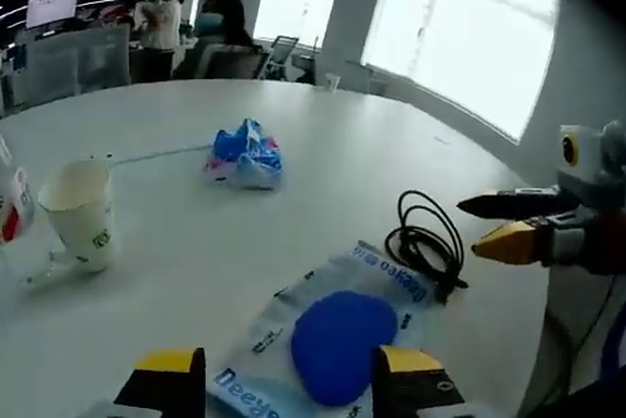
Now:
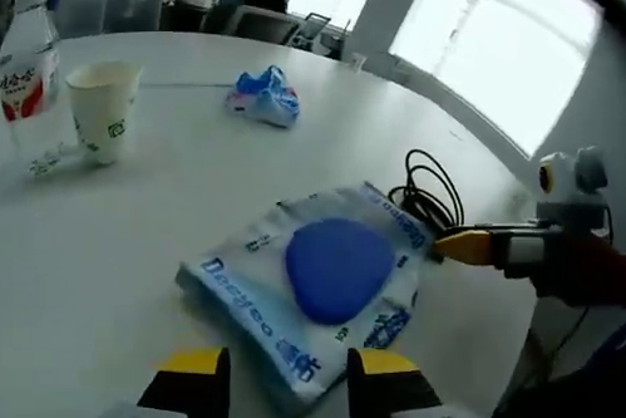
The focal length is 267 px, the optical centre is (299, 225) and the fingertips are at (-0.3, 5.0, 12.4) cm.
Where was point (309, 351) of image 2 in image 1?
out of view
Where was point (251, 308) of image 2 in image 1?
[268, 412]
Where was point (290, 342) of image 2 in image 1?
out of view
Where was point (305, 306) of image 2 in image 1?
[315, 394]
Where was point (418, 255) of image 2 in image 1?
[421, 309]
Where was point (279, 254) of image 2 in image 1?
[284, 348]
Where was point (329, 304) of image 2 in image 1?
[338, 385]
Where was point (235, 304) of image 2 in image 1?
[252, 413]
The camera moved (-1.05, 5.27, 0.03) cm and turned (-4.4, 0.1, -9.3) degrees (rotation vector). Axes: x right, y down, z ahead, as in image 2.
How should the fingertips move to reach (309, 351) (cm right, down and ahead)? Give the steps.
In image 1: out of view, so can't triangulate
Depth: about 14.1 cm
Right of the camera: about 0.6 cm
Down from the camera: about 7.2 cm
Offset = (right, down, depth) - fingertips = (0.6, 7.2, 14.1) - (-0.3, 5.0, 12.4) = (0.9, 2.2, 1.7) cm
Between the fingers? no
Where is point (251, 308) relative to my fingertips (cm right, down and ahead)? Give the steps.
In image 1: (268, 412)
Lens distortion: too large to triangulate
Depth: about 14.1 cm
Right of the camera: about -2.7 cm
Down from the camera: about 4.6 cm
Offset = (right, down, depth) - fingertips = (-2.7, 4.6, 14.1) - (-0.3, 5.0, 12.4) = (-2.4, -0.4, 1.7) cm
Between the fingers? no
